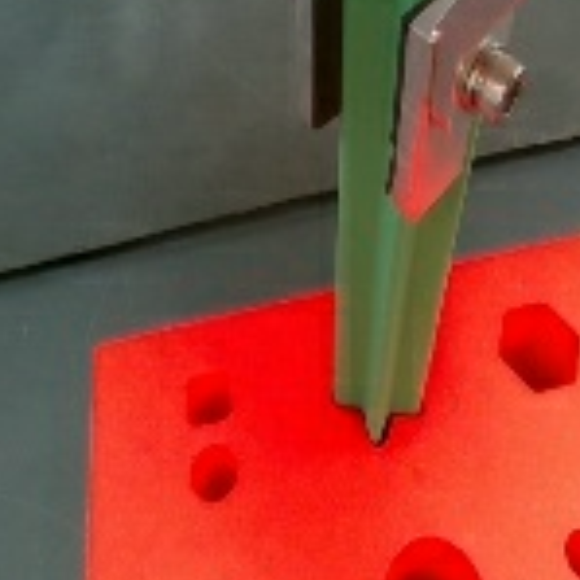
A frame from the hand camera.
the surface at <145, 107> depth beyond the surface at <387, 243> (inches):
7.3
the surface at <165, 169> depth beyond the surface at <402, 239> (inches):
7.7
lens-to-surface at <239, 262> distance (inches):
13.8
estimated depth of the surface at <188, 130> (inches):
13.8
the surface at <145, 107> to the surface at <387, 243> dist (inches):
8.8
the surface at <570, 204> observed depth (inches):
14.0
